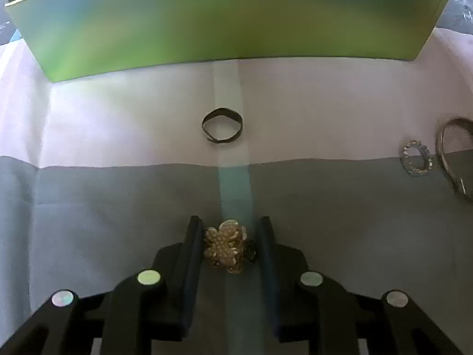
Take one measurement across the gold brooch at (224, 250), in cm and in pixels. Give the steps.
Physical size ≈ 2.1 cm
Opposite edges: (224, 269), (226, 220)
Size in the image = √((226 - 224)² + (269 - 220)²) = 49 px
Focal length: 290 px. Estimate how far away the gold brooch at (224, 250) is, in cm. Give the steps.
Depth = focal length · physical size / size in the image = 290 · 2.1 / 49 = 12.4 cm
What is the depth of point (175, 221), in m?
0.13
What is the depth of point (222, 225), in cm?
12.0
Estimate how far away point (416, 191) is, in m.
0.13
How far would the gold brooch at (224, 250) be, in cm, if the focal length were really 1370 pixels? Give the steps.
Depth = focal length · physical size / size in the image = 1370 · 2.1 / 49 = 58.7 cm
